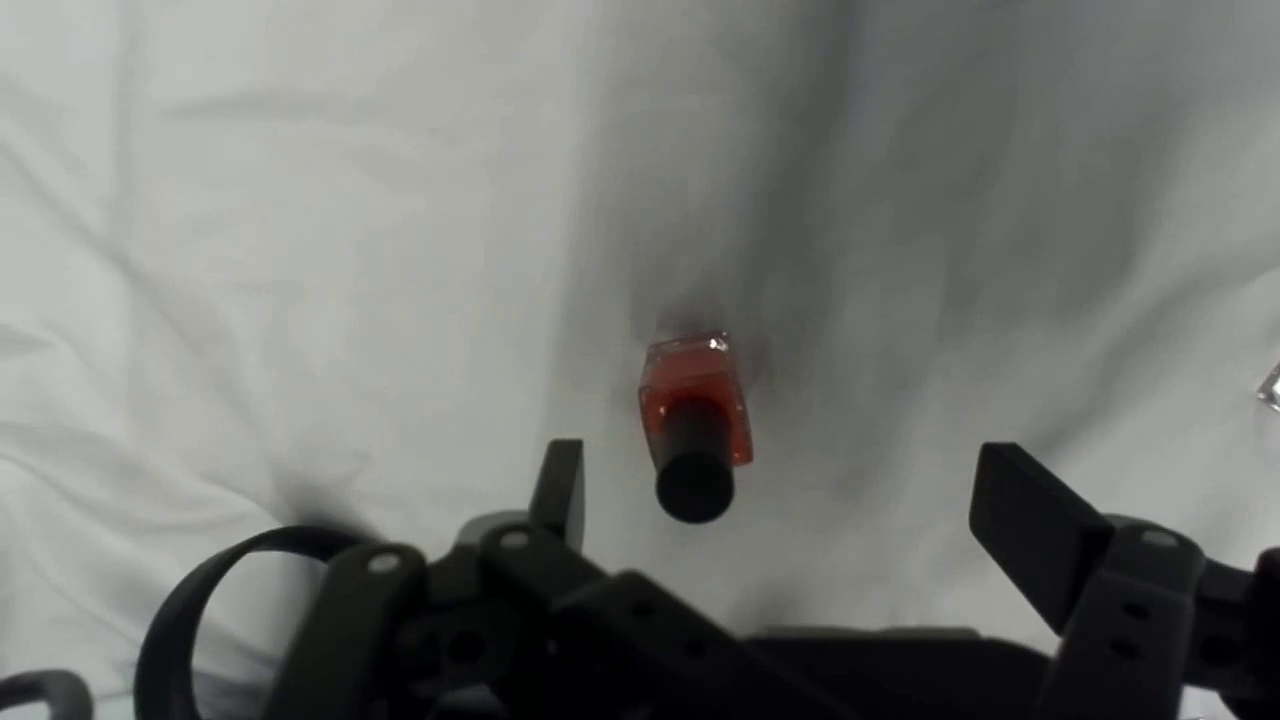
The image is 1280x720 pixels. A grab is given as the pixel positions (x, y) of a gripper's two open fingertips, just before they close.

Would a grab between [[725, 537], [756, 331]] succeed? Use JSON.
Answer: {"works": true}

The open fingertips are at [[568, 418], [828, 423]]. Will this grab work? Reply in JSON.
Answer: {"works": true}

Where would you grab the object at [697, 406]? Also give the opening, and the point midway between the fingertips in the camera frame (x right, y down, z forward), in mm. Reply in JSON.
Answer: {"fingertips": [[613, 425], [781, 421]], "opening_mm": 43, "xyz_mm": [14, 15, 188]}

